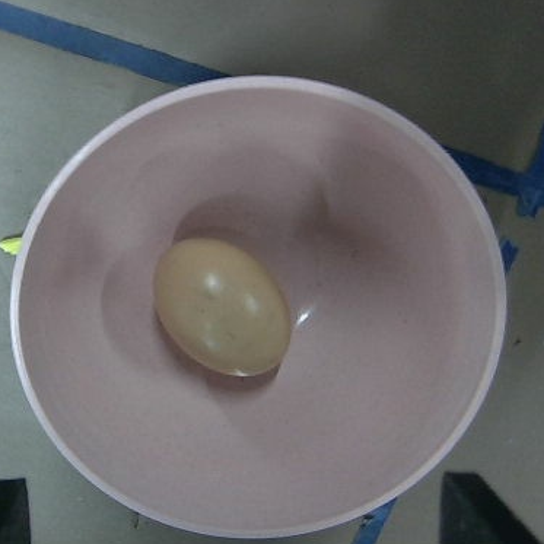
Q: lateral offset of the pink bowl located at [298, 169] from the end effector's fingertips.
3.1 centimetres right or so.
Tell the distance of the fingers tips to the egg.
Something like 8.7 centimetres.
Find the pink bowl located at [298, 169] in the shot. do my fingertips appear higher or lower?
In the shot, the fingertips appear lower than the pink bowl located at [298, 169].
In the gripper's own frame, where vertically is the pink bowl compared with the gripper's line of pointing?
Move 7.8 centimetres up.
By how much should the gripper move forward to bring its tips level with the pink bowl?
About 9.1 centimetres along the axis.
